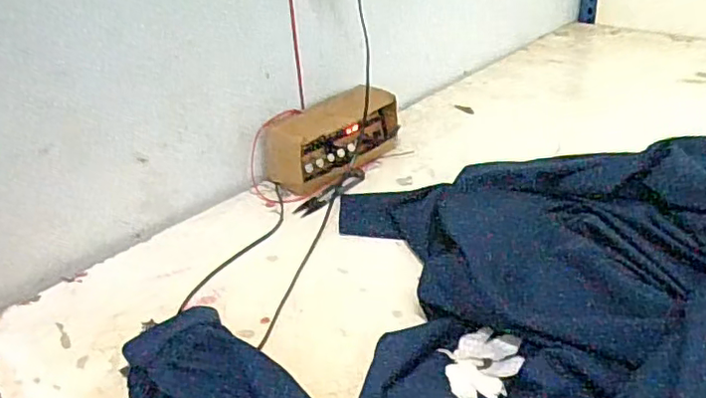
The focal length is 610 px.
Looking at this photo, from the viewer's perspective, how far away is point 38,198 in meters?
0.596

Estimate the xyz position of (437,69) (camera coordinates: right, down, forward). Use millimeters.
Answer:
(139, -214, 1000)

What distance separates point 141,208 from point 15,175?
5.44 inches

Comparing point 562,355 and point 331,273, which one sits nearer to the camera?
point 562,355

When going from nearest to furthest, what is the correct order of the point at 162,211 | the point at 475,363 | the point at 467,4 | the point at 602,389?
the point at 602,389 → the point at 475,363 → the point at 162,211 → the point at 467,4

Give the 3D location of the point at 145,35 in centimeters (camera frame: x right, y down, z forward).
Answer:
(-22.6, -17.8, 65.9)

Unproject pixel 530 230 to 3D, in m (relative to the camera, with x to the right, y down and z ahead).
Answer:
(0.168, 0.030, 0.574)

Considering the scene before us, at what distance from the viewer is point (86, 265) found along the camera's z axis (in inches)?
25.39

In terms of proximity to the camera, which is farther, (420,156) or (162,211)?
(420,156)

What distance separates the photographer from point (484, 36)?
1.062 metres

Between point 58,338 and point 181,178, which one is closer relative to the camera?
point 58,338

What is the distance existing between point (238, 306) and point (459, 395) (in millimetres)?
236

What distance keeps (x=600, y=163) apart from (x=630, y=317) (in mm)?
225

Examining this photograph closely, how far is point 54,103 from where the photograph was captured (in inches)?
23.15

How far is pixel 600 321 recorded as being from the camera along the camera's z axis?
0.480 meters

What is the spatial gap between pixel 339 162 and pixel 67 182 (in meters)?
0.321

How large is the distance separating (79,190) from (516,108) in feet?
2.067

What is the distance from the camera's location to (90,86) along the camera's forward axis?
2.029ft

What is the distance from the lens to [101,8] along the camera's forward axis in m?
0.623

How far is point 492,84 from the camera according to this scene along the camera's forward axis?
39.36 inches

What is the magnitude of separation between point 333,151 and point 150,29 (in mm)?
259

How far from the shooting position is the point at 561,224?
0.580 meters

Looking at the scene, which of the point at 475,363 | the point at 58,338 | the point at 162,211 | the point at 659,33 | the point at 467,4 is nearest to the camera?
the point at 475,363
